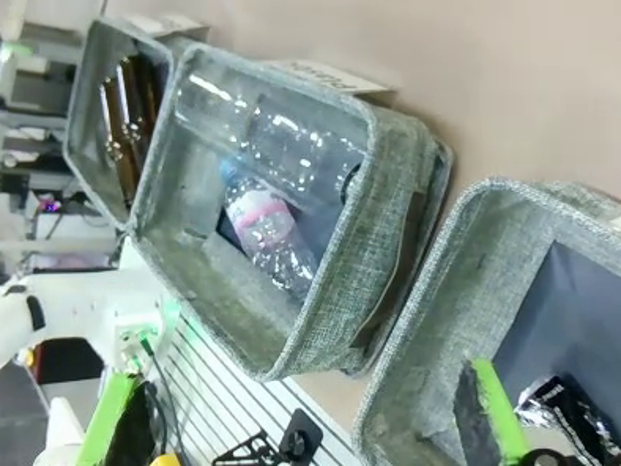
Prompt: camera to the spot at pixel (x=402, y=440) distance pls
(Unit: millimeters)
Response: 415 mm.

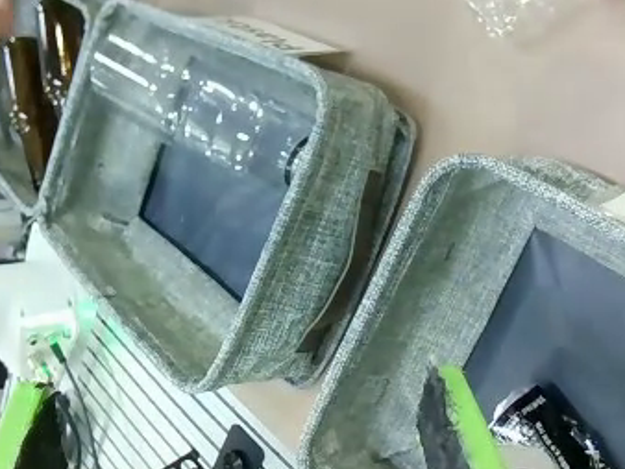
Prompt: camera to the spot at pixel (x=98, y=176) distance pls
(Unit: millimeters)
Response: 605 mm.

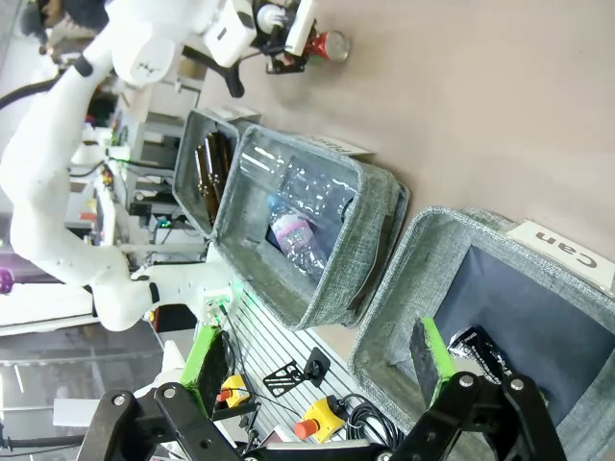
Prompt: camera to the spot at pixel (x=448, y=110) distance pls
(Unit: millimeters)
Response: 385 mm.

